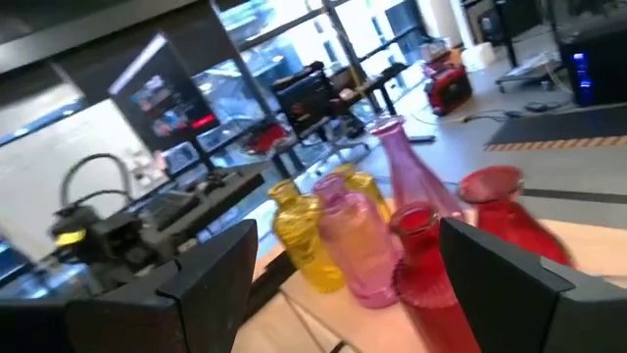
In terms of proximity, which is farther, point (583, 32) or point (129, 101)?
point (583, 32)

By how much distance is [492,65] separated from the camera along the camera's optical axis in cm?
427.4

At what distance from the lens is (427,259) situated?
0.573 ft

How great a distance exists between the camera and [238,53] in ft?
11.015

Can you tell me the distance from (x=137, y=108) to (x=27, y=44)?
2238 millimetres

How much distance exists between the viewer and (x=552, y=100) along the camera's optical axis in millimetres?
2631

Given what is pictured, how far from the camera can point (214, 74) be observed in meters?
3.262

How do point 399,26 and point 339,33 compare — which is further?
point 399,26

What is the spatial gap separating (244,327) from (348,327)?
15.52 inches

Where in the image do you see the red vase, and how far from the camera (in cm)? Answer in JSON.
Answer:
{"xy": [422, 265], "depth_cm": 17.7}

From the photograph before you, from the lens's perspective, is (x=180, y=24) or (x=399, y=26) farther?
(x=399, y=26)

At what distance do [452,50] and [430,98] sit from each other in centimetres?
110.5

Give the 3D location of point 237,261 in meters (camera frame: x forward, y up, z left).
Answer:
(0.086, -0.023, 0.022)

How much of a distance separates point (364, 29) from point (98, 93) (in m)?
3.094

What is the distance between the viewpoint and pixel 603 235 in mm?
255

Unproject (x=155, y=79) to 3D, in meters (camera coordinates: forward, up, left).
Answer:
(1.098, 0.335, 0.573)

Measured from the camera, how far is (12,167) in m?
2.494

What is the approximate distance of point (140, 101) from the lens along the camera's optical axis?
1.222 metres
